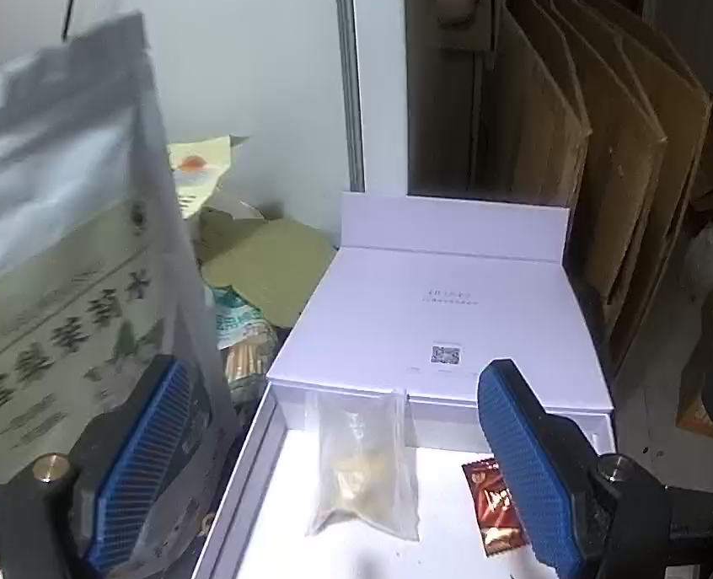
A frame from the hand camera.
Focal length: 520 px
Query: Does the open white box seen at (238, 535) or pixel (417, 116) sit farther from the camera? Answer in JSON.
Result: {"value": "pixel (417, 116)"}
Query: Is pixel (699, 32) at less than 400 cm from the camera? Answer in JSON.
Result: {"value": true}
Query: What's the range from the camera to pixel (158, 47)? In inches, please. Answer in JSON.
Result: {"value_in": 16.8}
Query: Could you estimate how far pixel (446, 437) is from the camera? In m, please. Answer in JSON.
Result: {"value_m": 0.329}
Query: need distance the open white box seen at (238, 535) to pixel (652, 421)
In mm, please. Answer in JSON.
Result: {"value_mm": 1168}
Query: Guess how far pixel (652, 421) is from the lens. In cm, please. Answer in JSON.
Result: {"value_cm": 110.9}
